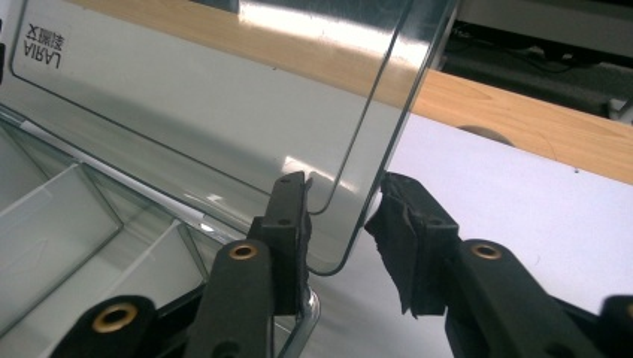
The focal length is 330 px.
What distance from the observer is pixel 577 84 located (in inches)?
57.99

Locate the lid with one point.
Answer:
[224,96]

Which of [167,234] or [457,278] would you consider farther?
[167,234]

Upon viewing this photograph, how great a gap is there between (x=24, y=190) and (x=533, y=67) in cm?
190.8

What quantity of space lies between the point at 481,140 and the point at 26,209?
0.712ft

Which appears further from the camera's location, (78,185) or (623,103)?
(623,103)

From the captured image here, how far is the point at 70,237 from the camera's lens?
0.123 metres

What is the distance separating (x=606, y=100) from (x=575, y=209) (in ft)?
5.598

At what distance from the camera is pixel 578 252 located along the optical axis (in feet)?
0.488

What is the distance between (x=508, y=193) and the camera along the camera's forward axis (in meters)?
0.170

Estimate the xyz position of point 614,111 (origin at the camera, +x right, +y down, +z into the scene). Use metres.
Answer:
(1.201, -0.273, 1.298)

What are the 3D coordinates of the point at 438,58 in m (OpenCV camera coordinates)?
(0.546, -0.537, 1.443)

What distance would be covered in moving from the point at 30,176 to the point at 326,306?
0.145 metres

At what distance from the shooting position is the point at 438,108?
9.80 inches

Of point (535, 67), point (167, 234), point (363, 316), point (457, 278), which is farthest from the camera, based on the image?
point (535, 67)

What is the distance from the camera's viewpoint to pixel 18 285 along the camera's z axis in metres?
0.113

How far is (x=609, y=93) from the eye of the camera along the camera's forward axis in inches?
56.56

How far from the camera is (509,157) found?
0.188m
